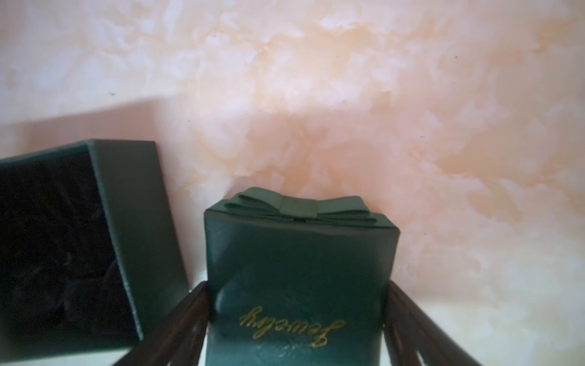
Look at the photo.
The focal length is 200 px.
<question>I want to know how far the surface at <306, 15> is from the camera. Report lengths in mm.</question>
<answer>Roughly 97 mm.</answer>
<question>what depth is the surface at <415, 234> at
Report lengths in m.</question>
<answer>Roughly 0.11 m from the viewpoint.</answer>
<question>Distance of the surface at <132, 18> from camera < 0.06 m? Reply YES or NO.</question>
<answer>NO</answer>
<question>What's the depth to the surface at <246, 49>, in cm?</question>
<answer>Roughly 10 cm from the viewpoint.</answer>
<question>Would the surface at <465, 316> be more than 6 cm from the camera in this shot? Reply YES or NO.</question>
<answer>YES</answer>
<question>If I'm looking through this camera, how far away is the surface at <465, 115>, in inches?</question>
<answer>The surface at <465, 115> sits about 4 in away.</answer>
